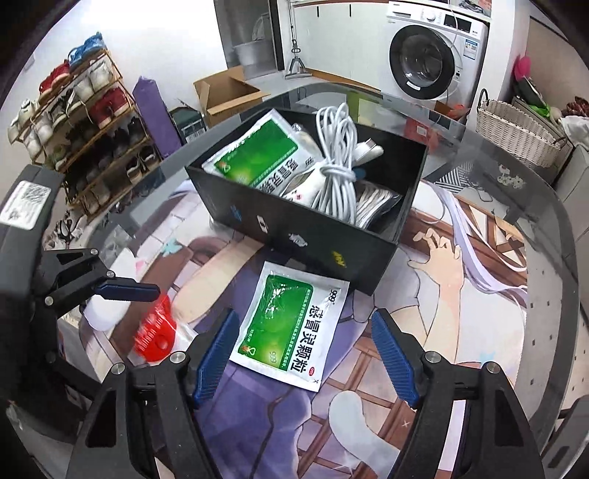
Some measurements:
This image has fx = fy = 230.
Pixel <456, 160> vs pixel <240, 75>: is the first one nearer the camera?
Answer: yes
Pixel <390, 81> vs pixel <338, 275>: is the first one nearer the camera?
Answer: no
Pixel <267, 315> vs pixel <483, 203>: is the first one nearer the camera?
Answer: yes
